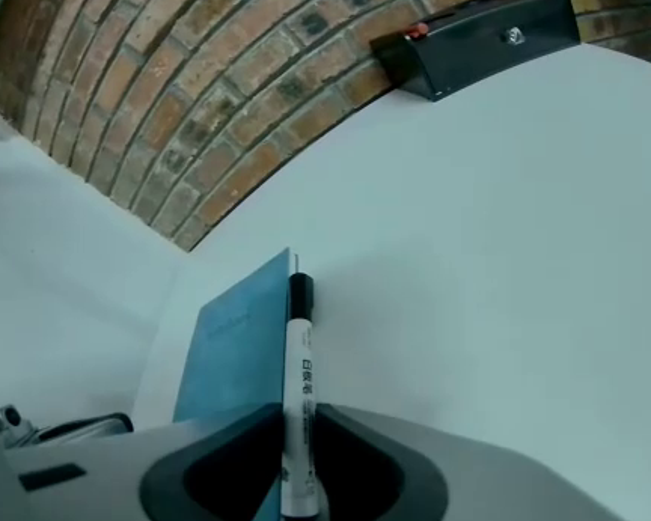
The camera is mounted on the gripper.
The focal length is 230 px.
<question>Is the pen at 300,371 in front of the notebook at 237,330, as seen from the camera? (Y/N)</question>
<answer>Y.</answer>
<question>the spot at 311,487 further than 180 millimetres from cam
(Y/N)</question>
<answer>N.</answer>
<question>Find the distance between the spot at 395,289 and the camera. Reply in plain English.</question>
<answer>I'd say 121 millimetres.</answer>
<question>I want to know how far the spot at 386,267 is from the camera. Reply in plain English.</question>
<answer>The depth is 133 millimetres.</answer>
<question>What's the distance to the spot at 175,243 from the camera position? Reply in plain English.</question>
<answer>Around 487 millimetres.</answer>
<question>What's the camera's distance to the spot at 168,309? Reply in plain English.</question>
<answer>About 378 millimetres from the camera.</answer>
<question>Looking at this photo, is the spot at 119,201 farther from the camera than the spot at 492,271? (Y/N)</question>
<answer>Y.</answer>
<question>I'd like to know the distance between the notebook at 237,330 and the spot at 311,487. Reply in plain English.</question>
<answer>Around 118 millimetres.</answer>
